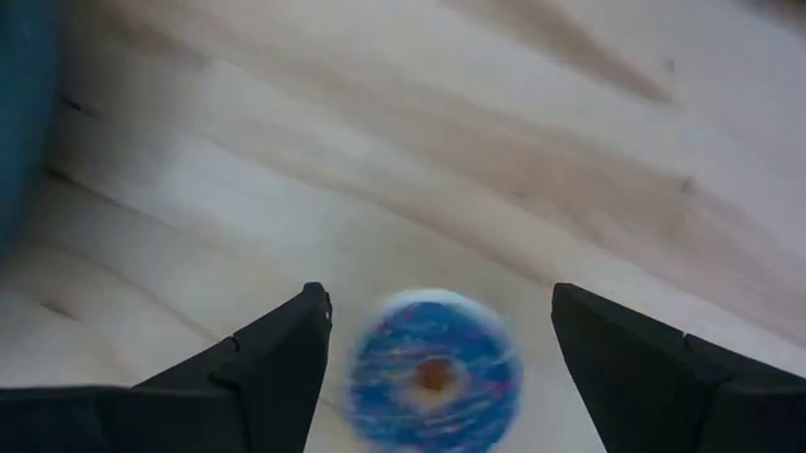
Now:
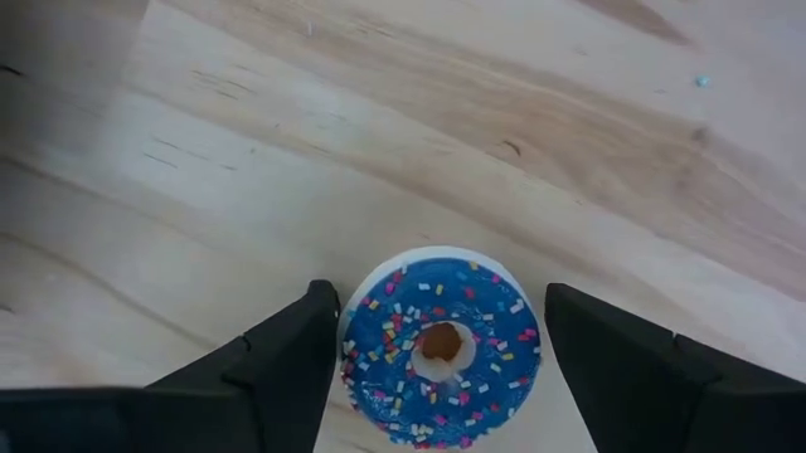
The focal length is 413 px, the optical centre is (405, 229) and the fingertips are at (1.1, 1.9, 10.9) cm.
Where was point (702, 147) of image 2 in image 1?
[687, 197]
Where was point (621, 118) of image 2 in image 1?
[615, 170]
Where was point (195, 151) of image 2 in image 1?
[238, 184]
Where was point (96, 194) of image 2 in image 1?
[152, 218]
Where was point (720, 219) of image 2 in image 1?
[710, 266]
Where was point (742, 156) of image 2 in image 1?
[724, 208]
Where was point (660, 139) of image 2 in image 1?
[650, 188]
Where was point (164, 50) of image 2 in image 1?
[220, 100]
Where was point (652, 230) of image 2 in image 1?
[647, 270]
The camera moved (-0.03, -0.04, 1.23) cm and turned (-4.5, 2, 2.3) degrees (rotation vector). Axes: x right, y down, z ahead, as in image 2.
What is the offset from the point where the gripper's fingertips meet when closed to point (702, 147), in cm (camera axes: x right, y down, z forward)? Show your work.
Same point in image 1: (687, 197)
Lens distortion: small
Without the rotation = (687, 197) rotated by (4.5, -2, -2.3) degrees = (667, 154)
Parallax in x = 667 − 702 = -35 px
Pixels from centre = 667 − 405 = 262 px
Depth = (focal length × move right − pixels from centre × move ahead) / parallax = (413 × (-0.03) − 262 × 1.23) / (-35) = (-12.39 − 322.26) / (-35) = -334.65 / (-35) = 9.6 cm
Right of the camera = (x − centre x) × depth / focal length = (702 − 405) × 9.6 / 413 = 6.9 cm
Down from the camera = (y − centre y) × depth / focal length = (147 − 229) × 9.6 / 413 = -1.9 cm
Offset = (right, down, depth) − fingertips = (6.9, -1.9, 9.6) − (1.1, 1.9, 10.9) = (5.8, -3.8, -1.3) cm
Between the fingers? no
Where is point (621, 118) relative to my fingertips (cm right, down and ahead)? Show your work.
Same point in image 1: (615, 170)
Lens distortion: small
Without the rotation = (615, 170) rotated by (4.5, -2, -2.3) degrees = (597, 130)
Parallax in x = 597 − 621 = -24 px
Pixels from centre = 597 − 405 = 192 px
Depth = (focal length × move right − pixels from centre × move ahead) / parallax = (413 × (-0.03) − 192 × 1.23) / (-24) = (-12.39 − 236.16) / (-24) = -248.55 / (-24) = 10.4 cm
Right of the camera = (x − centre x) × depth / focal length = (621 − 405) × 10.4 / 413 = 5.4 cm
Down from the camera = (y − centre y) × depth / focal length = (118 − 229) × 10.4 / 413 = -2.8 cm
Offset = (right, down, depth) − fingertips = (5.4, -2.8, 10.4) − (1.1, 1.9, 10.9) = (4.3, -4.7, -0.5) cm
Between the fingers? no
